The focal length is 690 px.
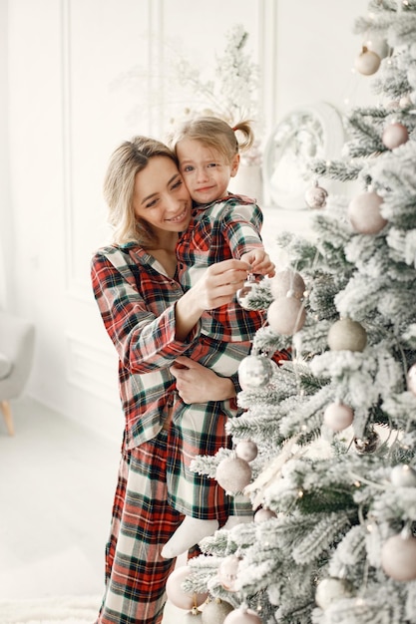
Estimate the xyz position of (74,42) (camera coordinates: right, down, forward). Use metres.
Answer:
(-0.74, -1.49, 3.81)

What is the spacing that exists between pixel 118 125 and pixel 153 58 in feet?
1.39

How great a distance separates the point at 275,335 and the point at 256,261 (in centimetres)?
26

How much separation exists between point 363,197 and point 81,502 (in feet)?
8.50

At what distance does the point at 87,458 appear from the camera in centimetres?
363

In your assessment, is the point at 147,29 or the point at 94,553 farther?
the point at 147,29

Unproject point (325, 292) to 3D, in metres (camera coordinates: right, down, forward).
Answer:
(0.17, -0.03, 0.99)

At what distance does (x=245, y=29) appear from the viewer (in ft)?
9.35

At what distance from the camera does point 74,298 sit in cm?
403

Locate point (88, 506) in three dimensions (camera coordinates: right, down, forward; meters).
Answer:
(-0.53, 0.87, 3.07)

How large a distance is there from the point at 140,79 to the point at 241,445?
2685 mm

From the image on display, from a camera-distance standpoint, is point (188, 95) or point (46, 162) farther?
point (46, 162)

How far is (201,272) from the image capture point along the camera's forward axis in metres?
1.54

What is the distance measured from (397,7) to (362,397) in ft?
1.77

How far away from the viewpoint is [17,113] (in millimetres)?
4453

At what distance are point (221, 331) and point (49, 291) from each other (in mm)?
3027

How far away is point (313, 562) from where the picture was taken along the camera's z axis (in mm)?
1000

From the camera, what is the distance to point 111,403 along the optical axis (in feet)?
12.6

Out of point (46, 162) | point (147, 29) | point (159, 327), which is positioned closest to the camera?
point (159, 327)

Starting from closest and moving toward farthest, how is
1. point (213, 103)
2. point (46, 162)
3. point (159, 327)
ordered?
point (159, 327) → point (213, 103) → point (46, 162)

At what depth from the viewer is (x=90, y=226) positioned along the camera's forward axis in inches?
152

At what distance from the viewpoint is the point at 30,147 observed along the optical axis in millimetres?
4371

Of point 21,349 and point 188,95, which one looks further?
point 21,349
